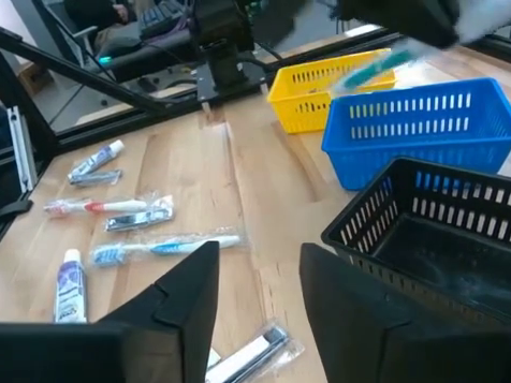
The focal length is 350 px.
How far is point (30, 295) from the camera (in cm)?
36.4
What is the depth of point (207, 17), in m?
0.533
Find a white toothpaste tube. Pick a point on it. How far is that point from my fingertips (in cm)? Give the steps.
Where the fingertips would meet: pixel (266, 255), depth ≈ 10.9 cm
White toothpaste tube: pixel (70, 296), depth ≈ 32.7 cm
Forward = object depth − fingertip depth = 32.7 − 10.9 = 21.8 cm
Right of the fingertips ≈ -16.3 cm
Down from the fingertips ≈ 7.6 cm
Total distance = √(forward² + right² + down²) = √(21.8² + (-16.3)² + 7.6²) = 28.3 cm
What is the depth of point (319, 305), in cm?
8.8
